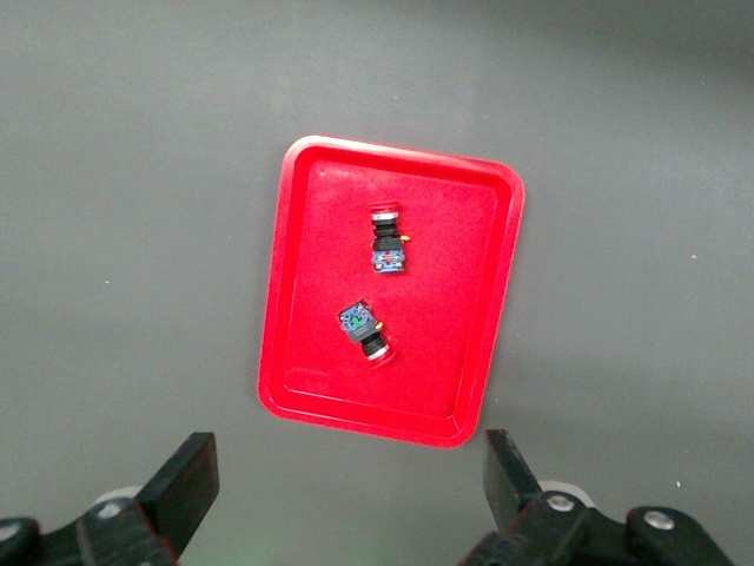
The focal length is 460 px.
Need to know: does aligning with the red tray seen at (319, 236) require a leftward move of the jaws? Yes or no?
yes
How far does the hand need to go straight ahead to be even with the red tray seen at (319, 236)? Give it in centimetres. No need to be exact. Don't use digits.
thirty-eight centimetres
